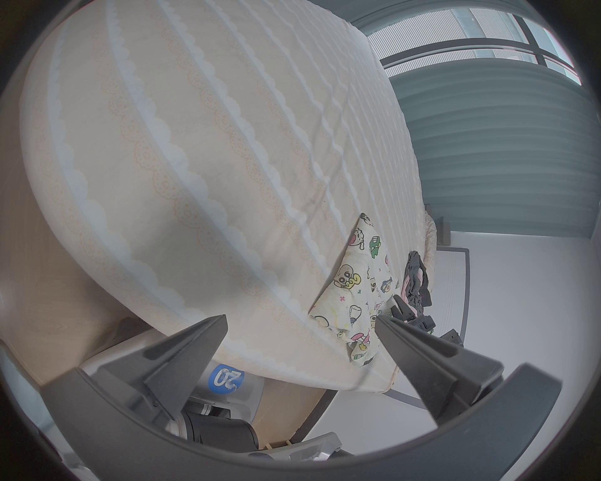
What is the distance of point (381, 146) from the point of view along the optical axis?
0.42 meters

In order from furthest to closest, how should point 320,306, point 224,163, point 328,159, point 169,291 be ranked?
point 328,159 → point 320,306 → point 224,163 → point 169,291

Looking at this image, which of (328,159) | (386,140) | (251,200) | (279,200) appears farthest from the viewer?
(386,140)

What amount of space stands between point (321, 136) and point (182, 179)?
205 millimetres

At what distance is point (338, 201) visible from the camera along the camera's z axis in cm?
25.7

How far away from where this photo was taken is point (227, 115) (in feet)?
0.42

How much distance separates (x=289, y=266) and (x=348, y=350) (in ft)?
0.93

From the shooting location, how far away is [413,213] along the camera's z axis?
78.5 cm

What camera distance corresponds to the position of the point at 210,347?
0.07 m

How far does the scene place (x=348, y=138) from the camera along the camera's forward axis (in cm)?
27.9

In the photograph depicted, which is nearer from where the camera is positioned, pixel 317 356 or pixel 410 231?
pixel 317 356

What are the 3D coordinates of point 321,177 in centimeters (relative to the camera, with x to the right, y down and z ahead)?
(2.9, -9.1, 22.3)

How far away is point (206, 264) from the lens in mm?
125

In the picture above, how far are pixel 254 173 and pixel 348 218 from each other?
18.5cm

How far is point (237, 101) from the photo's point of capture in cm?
13.1

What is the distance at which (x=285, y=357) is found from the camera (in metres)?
0.19

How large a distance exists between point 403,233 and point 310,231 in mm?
554

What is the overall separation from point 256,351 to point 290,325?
0.05m

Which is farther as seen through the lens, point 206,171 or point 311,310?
point 311,310

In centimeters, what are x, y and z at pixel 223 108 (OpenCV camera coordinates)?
(-7.6, -13.1, 12.3)

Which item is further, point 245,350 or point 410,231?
point 410,231

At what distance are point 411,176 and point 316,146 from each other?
85.1 cm

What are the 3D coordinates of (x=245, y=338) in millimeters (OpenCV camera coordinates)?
(-59, 105, 153)
